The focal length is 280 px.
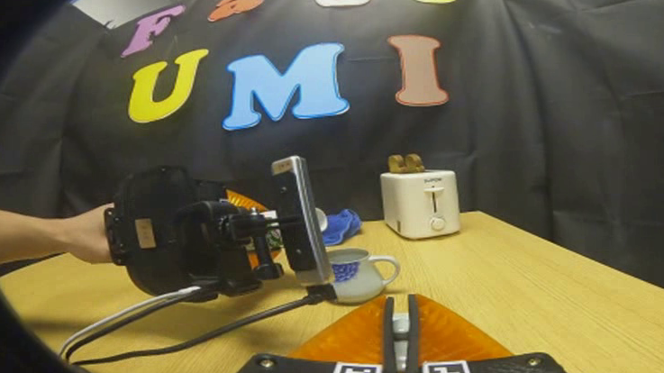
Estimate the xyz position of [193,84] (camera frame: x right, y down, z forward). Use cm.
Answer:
(-53.0, -43.0, 81.6)

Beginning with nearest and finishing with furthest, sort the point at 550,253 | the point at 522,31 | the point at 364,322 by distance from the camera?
the point at 364,322 → the point at 550,253 → the point at 522,31

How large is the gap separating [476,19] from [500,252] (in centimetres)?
85.1

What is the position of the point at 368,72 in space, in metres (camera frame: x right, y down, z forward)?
(0.092, -0.382, 0.730)

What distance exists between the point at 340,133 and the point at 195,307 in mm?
614

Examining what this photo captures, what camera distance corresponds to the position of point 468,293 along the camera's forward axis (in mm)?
279

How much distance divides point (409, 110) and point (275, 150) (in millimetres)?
408

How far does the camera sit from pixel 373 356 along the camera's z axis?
0.075m

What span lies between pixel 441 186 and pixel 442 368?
19.97 inches

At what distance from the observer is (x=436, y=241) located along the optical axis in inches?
20.12

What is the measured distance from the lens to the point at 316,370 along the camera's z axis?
0.203ft

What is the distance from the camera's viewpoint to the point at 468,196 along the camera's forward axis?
28.76 inches

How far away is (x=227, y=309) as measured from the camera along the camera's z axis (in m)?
0.317

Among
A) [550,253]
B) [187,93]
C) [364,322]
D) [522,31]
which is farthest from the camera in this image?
[187,93]

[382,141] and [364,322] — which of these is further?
[382,141]

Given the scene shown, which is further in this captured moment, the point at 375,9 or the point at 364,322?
the point at 375,9

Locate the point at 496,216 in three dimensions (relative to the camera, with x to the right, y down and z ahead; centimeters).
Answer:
(48.4, 9.5, 69.8)

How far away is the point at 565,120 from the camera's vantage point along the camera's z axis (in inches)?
19.52

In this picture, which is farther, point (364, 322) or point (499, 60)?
point (499, 60)

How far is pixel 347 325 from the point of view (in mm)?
101

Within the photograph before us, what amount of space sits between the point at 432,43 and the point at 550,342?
2.885ft

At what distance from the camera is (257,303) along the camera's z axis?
0.335 m

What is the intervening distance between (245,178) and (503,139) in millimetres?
782
